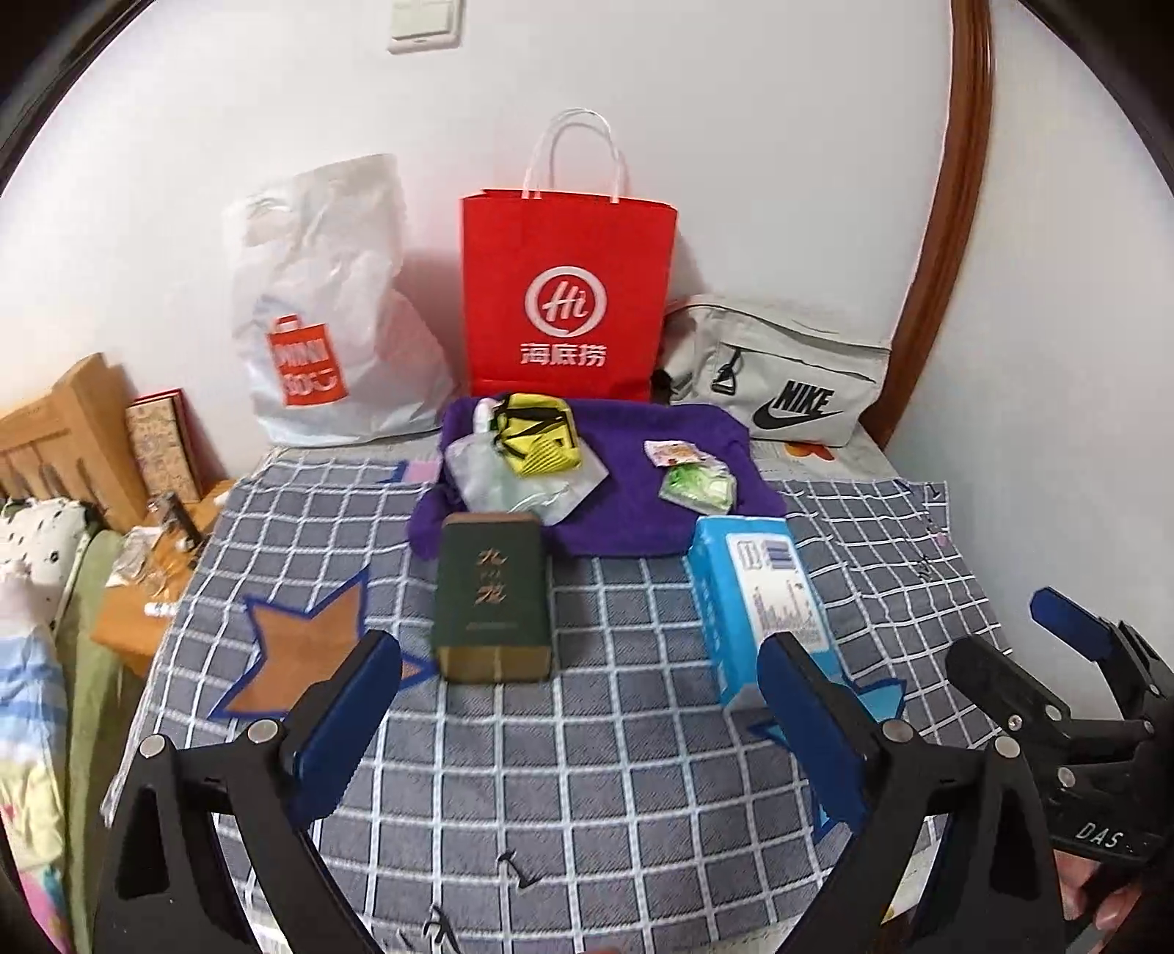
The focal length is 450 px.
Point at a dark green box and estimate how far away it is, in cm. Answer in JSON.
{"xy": [492, 595], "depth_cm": 29.6}
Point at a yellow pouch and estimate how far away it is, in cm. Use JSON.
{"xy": [536, 441], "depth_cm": 38.9}
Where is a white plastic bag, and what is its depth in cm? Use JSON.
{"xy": [323, 316], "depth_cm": 34.8}
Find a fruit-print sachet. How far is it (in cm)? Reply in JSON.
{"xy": [672, 452], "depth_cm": 48.0}
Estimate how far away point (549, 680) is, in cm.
31.9
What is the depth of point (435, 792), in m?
0.246
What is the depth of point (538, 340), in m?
0.486
